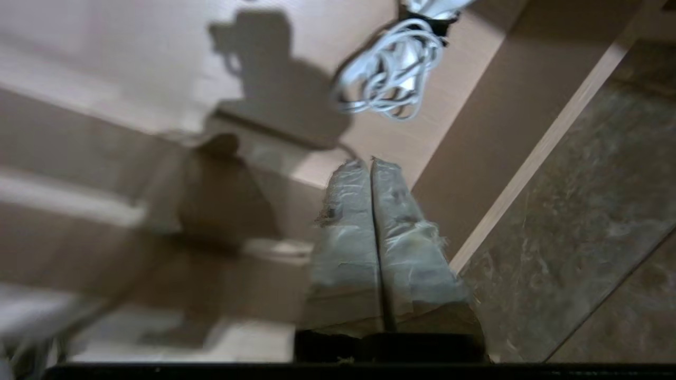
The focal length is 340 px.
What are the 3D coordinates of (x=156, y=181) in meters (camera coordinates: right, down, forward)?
(-0.153, -0.009, 0.279)

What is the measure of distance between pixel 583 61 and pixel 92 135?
411 millimetres

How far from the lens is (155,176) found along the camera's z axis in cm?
28.3

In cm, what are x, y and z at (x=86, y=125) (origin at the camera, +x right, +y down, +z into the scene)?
(-21.6, -5.6, 28.6)

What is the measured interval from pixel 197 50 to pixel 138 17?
0.159 feet

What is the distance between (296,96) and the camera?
34.0cm

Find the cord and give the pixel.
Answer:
[390, 79]

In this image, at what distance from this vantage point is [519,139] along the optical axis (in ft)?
1.034

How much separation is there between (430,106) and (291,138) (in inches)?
6.15

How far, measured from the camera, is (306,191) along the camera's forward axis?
38.3 centimetres

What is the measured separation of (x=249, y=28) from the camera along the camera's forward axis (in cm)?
29.9

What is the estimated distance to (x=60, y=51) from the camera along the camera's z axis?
27.2cm

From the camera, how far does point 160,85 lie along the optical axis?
30.1 cm

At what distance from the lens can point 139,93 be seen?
298 millimetres

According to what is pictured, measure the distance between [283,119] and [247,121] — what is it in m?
0.036

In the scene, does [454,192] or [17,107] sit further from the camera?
[454,192]
